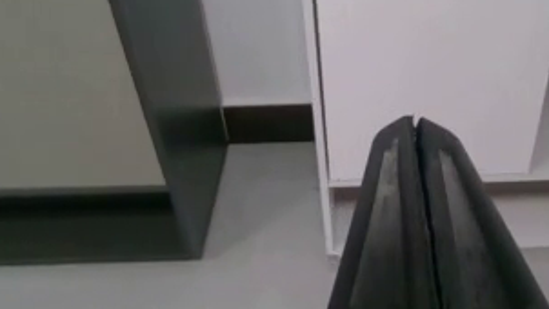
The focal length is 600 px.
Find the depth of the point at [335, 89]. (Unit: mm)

It's about 628 mm away.

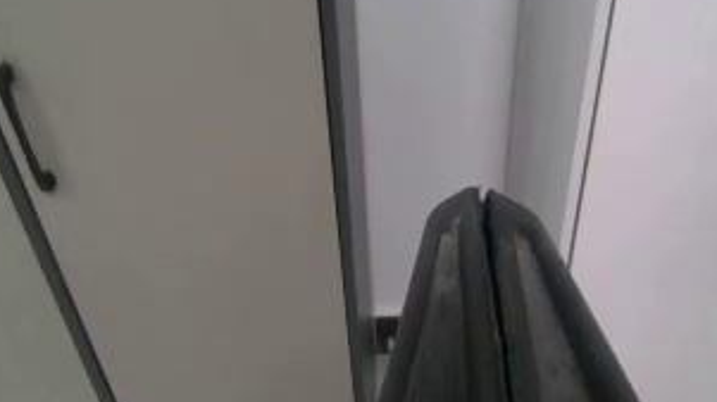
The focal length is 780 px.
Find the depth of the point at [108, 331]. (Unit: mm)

It's about 717 mm away.

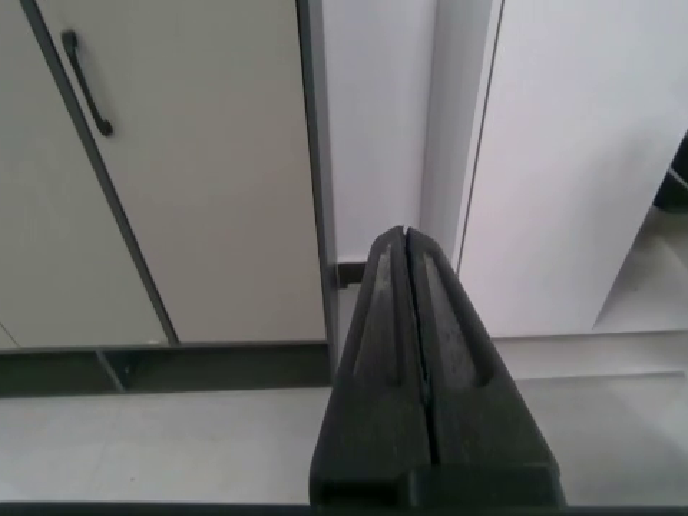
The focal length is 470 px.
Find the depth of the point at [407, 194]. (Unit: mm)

It's about 898 mm away.

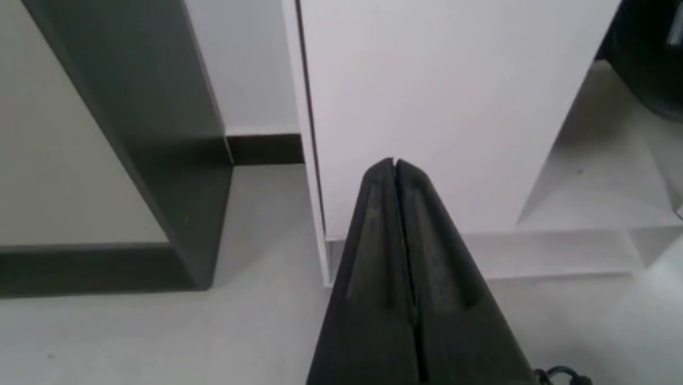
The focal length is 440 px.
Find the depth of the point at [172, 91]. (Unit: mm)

It's about 562 mm away.

